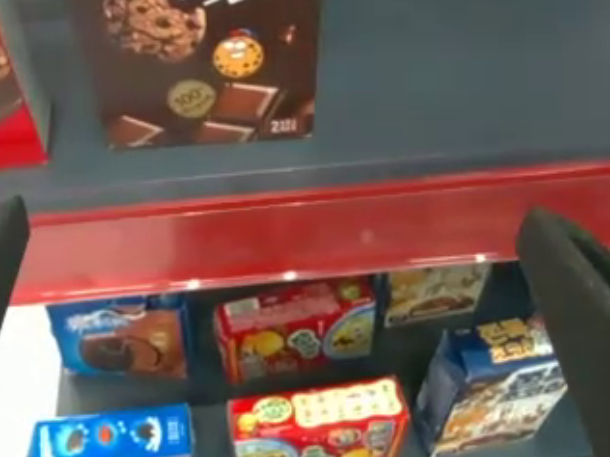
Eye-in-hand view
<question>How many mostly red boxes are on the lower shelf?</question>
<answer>There are two mostly red boxes on the lower shelf.</answer>
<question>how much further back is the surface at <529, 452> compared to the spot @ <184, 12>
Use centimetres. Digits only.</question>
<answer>34.5</answer>
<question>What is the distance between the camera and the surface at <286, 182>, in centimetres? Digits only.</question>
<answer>24.3</answer>
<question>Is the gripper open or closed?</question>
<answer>The gripper is open.</answer>
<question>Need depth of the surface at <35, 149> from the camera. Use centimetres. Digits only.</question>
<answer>23.7</answer>
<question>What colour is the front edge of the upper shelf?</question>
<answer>Bright red</answer>
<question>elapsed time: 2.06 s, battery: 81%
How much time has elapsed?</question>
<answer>The elapsed time is 2.06 s.</answer>
